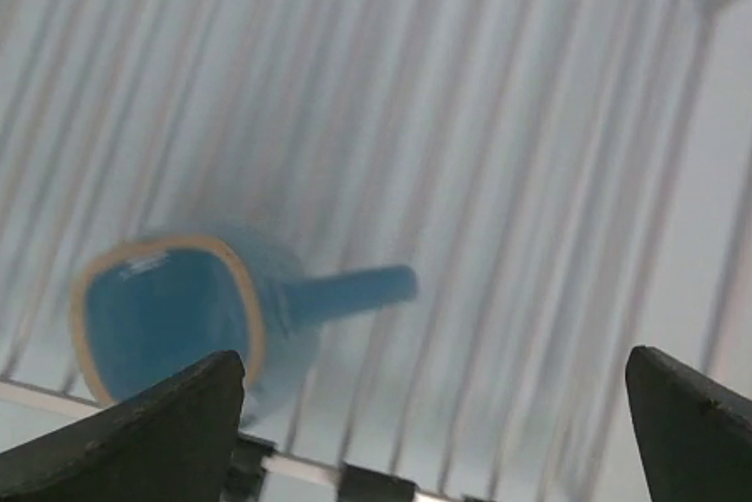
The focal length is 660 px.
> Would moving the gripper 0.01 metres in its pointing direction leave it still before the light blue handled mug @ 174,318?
Yes.
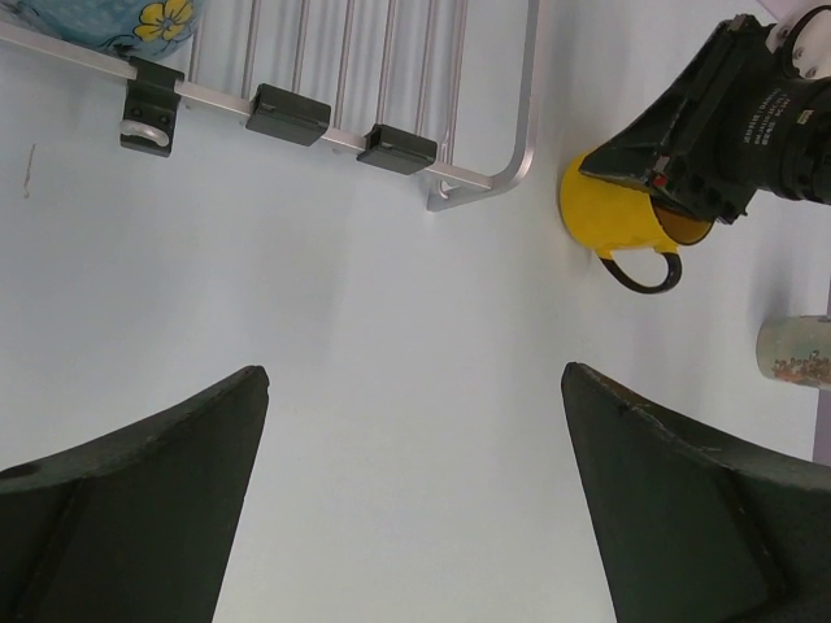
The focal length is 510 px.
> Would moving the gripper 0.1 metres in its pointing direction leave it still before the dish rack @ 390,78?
Yes.
